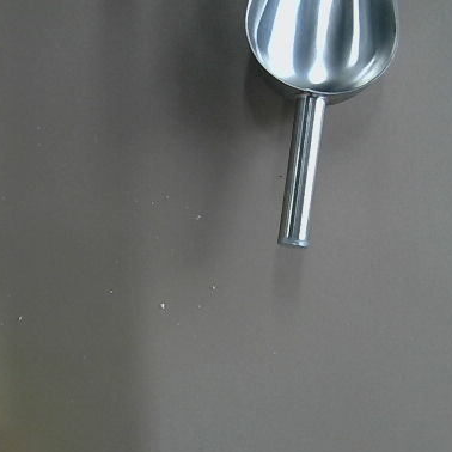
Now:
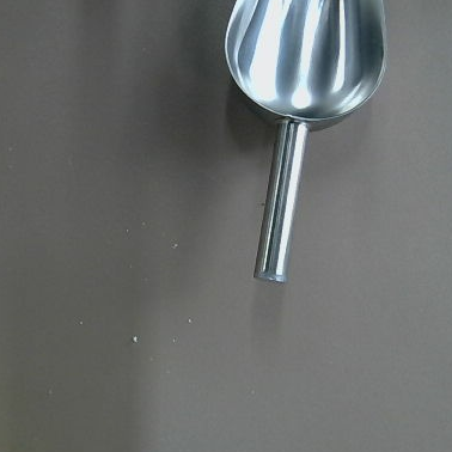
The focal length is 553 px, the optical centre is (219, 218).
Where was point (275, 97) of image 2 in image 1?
[293, 73]
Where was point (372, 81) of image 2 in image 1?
[385, 56]
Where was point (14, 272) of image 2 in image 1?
[47, 244]
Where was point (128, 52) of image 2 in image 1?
[149, 32]
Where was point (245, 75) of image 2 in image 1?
[264, 53]
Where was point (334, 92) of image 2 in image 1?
[349, 67]
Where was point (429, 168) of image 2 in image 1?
[438, 138]
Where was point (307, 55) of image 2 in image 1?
[322, 32]
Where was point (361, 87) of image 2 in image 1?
[375, 62]
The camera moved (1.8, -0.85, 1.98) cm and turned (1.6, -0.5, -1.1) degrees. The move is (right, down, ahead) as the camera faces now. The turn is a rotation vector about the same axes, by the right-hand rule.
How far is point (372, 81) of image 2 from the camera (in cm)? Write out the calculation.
In image 1: (385, 56)
Lens distortion: small
Corrected for the turn = (385, 56) rotated by (-1.6, 0.5, 1.1) degrees = (392, 75)
Disparity in x = 392 - 372 = 20 px
Pixels from centre = 392 - 219 = 173 px
Depth = (focal length * move right - pixels from centre * move ahead) / disparity = (553 * 1.8 - 173 * 1.98) / 20 = (995.4 - 342.54) / 20 = 652.86 / 20 = 32.6 cm
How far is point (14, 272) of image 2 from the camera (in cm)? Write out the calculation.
In image 1: (47, 244)
Lens distortion: small
Corrected for the turn = (47, 244) rotated by (-1.6, 0.5, 1.1) degrees = (51, 256)
Disparity in x = 51 - 14 = 37 px
Pixels from centre = 51 - 219 = -168 px
Depth = (focal length * move right - pixels from centre * move ahead) / disparity = (553 * 1.8 - (-168) * 1.98) / 37 = (995.4 - (-332.64)) / 37 = 1328.04 / 37 = 35.9 cm
